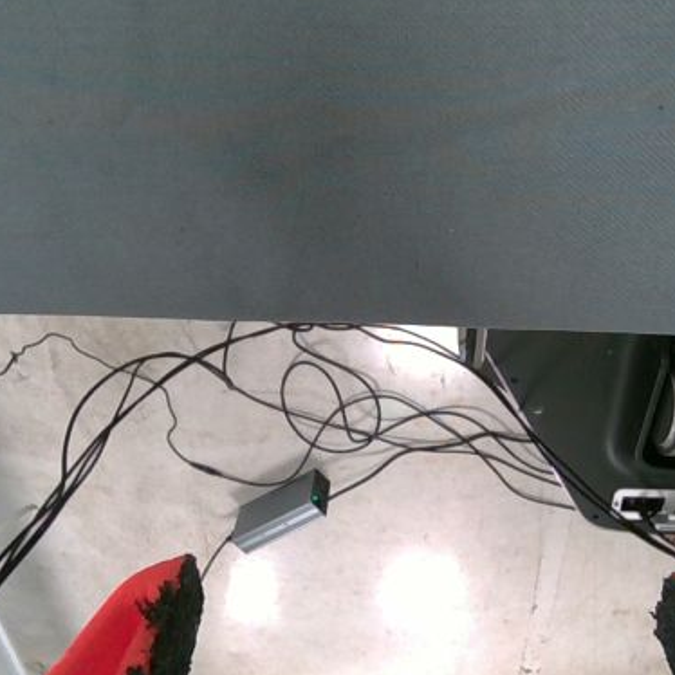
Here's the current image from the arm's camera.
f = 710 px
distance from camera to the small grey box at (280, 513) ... 1.373 m
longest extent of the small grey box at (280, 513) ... 0.235 m
